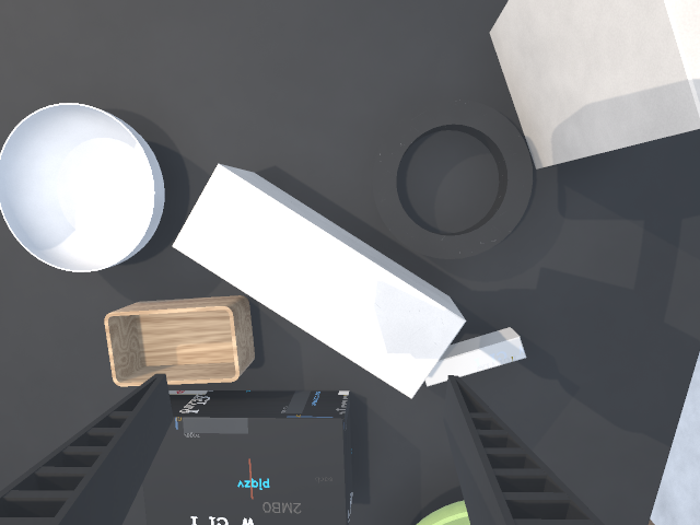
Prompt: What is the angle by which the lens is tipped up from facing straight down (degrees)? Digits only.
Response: 9

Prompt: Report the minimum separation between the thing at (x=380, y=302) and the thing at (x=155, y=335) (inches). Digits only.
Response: 1.1

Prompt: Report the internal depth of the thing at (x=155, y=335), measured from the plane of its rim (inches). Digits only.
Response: 1.4

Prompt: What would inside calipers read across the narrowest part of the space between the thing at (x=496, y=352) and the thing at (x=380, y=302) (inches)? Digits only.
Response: 0.2

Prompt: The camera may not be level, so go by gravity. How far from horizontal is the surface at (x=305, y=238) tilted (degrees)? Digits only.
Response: 0

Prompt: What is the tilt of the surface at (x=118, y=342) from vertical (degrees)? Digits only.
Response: 0

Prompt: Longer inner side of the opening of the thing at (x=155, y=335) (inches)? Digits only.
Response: 3.6

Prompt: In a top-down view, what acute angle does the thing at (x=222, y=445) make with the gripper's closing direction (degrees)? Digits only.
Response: 2

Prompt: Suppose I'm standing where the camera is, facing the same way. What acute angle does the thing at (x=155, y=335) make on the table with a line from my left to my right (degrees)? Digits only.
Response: 4

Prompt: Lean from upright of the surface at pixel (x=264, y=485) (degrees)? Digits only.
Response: 90

